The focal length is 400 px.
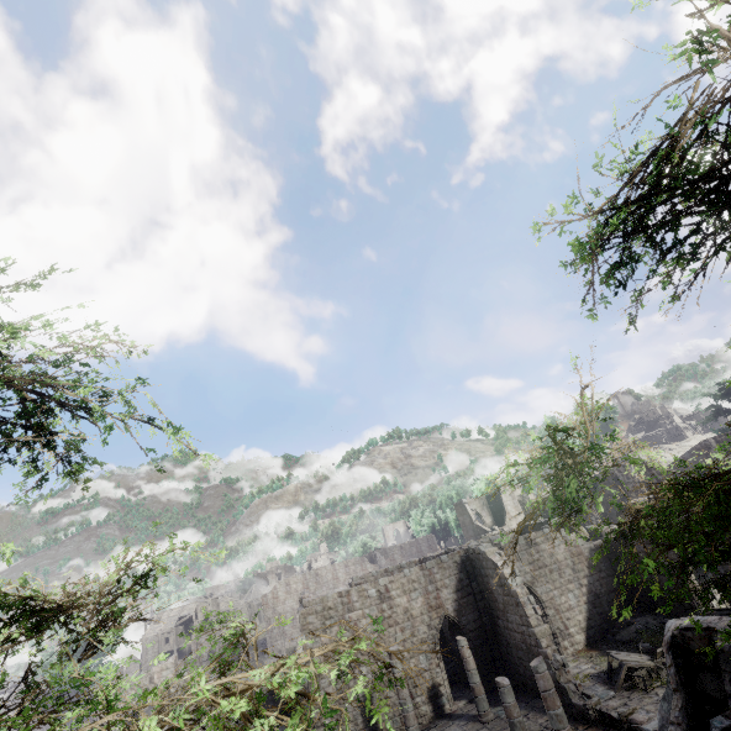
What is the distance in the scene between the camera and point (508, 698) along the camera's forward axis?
15.3 m

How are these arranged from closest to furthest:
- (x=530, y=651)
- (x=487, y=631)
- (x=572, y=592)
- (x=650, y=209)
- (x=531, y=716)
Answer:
(x=650, y=209) < (x=531, y=716) < (x=530, y=651) < (x=487, y=631) < (x=572, y=592)

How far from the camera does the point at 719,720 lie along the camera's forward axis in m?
4.58

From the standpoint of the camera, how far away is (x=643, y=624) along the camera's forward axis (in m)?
21.3

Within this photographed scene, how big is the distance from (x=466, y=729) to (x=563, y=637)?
8.57 m

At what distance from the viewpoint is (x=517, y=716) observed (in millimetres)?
15045

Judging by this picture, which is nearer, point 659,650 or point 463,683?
point 659,650

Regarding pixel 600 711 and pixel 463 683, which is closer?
pixel 600 711

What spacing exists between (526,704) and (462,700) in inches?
150

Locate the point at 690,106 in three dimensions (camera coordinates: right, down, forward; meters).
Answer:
(1.63, -1.29, 1.99)

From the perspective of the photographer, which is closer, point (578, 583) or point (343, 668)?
point (343, 668)

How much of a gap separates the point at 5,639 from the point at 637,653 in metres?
25.1

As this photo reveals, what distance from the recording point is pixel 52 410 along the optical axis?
3.30m

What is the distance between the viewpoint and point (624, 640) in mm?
20987

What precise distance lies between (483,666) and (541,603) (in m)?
5.10

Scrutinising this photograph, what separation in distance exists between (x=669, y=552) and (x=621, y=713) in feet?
35.8

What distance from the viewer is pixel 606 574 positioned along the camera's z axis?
24.5 metres

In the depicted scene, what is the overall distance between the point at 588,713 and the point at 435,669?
8.05m

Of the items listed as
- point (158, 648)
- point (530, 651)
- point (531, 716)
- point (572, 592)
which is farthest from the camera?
point (158, 648)

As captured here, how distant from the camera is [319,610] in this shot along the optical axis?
68.4 feet

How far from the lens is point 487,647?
70.8 ft

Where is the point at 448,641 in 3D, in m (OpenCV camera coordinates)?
(6.27, 20.67, 28.90)

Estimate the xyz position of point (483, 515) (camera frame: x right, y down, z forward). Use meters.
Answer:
(14.79, 18.80, 48.62)
